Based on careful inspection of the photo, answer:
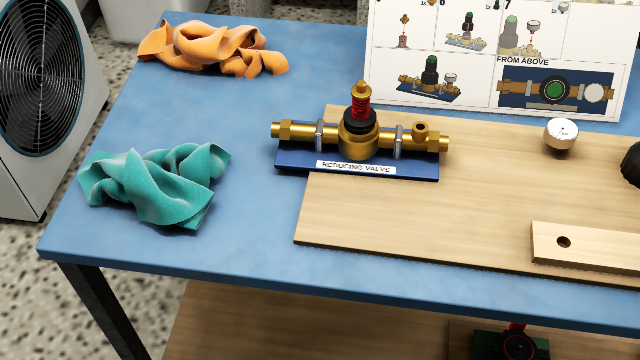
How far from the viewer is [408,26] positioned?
977 mm

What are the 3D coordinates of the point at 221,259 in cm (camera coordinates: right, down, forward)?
(-13.7, 11.1, 84.1)

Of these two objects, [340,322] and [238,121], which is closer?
[238,121]

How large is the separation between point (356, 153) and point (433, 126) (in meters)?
0.16

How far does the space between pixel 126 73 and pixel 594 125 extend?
73.97 inches

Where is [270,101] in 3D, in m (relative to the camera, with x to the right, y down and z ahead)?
(-0.085, -0.135, 1.043)

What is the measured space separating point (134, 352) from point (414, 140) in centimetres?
67.9

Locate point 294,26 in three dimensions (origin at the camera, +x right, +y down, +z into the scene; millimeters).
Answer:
(-50, -299, 1177)

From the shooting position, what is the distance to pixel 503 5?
0.95 meters

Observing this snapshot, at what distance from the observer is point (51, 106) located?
1.96 m

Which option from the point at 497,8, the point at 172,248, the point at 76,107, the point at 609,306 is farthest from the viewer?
the point at 76,107

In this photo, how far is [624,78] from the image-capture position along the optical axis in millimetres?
963

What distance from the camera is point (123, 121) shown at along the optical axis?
3.343 ft

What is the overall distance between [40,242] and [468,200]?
0.62 meters

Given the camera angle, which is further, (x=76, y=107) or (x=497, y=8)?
(x=76, y=107)

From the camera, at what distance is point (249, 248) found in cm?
85.2

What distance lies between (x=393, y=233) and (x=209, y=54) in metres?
0.46

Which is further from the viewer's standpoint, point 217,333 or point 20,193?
point 20,193

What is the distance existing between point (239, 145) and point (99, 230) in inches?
9.88

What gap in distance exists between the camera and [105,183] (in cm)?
88.0

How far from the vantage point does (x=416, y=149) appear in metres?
0.91

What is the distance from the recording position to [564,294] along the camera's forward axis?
31.33 inches

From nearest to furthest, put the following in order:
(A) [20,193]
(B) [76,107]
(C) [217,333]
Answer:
(C) [217,333] → (A) [20,193] → (B) [76,107]
